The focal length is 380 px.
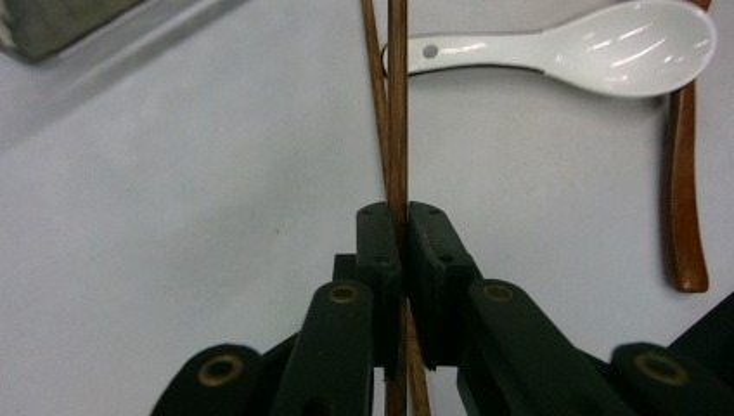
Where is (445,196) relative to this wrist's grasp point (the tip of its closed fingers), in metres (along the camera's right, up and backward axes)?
(0.024, 0.012, -0.048)

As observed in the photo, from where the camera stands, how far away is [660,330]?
0.163 meters

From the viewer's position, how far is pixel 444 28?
0.558ft

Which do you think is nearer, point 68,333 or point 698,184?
point 68,333

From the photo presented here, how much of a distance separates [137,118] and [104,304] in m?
0.076

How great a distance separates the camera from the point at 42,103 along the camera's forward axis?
15.3cm

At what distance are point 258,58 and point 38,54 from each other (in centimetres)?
8.5

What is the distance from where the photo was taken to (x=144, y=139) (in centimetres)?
15.4

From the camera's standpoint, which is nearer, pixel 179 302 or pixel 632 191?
pixel 179 302

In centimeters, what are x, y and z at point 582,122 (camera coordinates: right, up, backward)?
(9.8, 3.9, -17.0)

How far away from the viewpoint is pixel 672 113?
17.0 cm

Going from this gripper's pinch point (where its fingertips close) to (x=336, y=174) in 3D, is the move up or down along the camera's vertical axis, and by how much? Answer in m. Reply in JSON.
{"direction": "up", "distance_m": 0.022}

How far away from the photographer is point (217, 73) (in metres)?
0.160

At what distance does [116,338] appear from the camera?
145 millimetres

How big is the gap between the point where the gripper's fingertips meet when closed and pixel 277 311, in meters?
0.068

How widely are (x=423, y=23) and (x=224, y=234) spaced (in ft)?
0.417

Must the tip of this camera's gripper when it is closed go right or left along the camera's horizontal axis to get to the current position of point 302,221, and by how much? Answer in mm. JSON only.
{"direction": "left", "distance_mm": 36}

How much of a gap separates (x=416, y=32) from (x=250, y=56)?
0.074 meters

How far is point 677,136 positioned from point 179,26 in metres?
0.225

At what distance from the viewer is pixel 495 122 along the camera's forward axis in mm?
167

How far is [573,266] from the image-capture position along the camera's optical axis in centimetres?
16.3

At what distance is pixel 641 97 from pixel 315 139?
15.2cm

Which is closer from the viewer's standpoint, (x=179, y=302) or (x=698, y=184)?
(x=179, y=302)

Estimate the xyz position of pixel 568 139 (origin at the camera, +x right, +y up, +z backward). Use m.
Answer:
(0.091, 0.031, -0.169)

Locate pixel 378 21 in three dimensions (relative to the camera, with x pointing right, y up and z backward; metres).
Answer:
(0.005, 0.084, -0.168)
